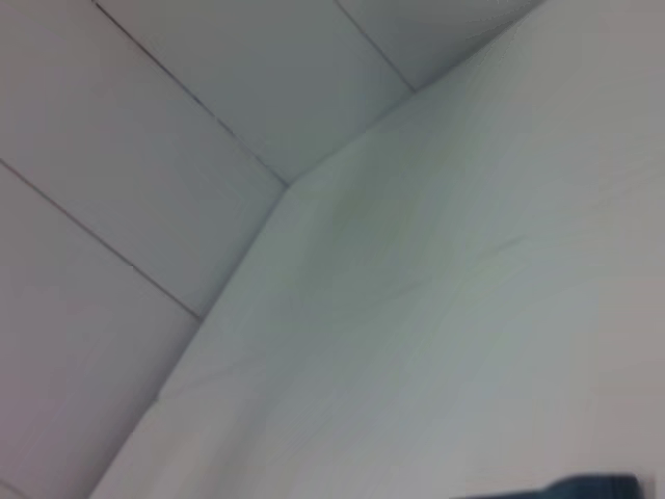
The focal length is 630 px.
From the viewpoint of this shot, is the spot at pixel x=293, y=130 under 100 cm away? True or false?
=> False
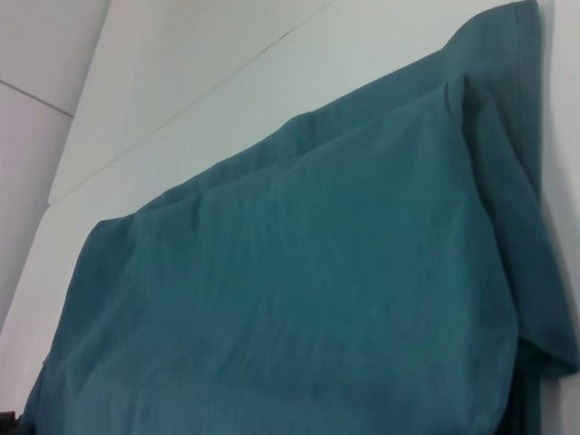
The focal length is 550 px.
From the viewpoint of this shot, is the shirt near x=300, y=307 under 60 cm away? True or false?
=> True
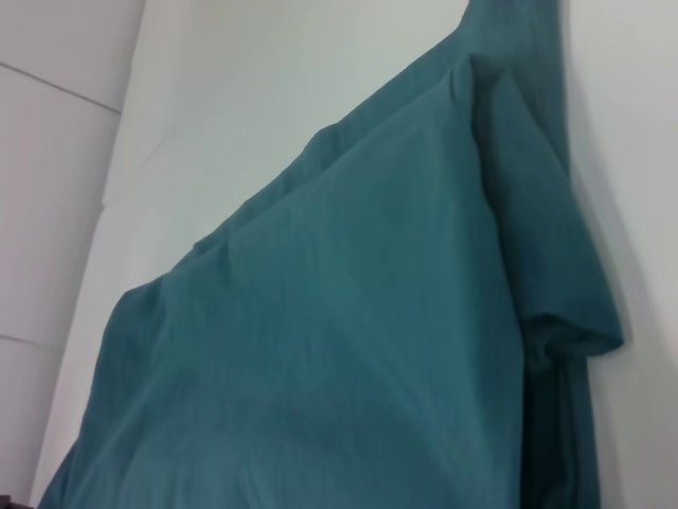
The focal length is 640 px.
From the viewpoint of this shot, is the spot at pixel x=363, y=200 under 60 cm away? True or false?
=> True
